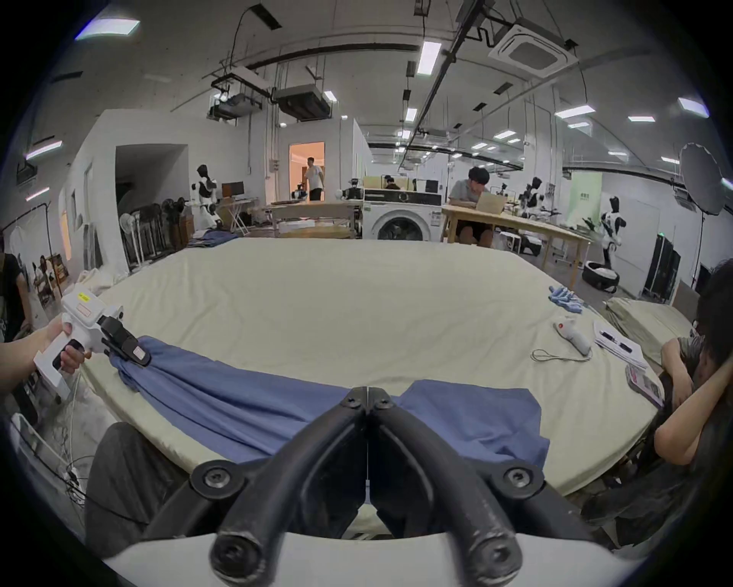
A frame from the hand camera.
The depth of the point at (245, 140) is 457 cm.
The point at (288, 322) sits 44 cm from the camera.
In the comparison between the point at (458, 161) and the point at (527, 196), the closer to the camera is the point at (527, 196).
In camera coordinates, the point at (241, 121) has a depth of 425 cm.
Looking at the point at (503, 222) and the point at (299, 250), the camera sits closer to the point at (299, 250).
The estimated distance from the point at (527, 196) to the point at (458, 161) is 439 cm.
